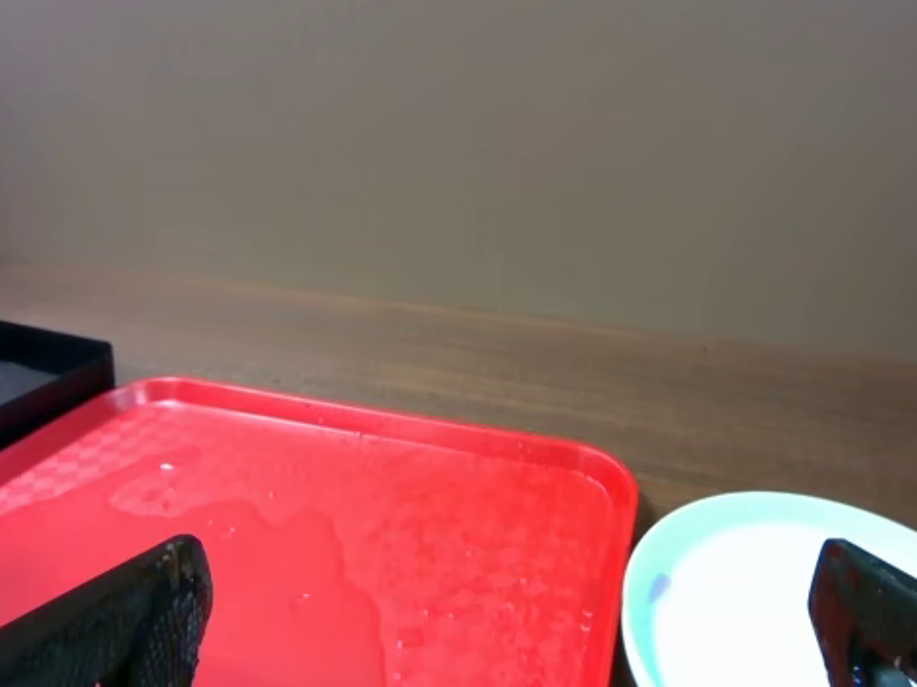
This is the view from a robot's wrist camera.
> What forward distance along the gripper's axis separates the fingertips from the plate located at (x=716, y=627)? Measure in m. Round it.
0.14 m.
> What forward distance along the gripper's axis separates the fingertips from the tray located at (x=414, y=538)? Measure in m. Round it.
0.20 m.
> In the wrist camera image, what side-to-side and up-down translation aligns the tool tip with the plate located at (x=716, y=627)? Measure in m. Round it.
Right: 0.10 m, down: 0.18 m.
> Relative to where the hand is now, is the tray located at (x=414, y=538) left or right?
Left.
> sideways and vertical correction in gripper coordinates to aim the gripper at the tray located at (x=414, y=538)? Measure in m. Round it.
Left: 0.06 m, down: 0.18 m.
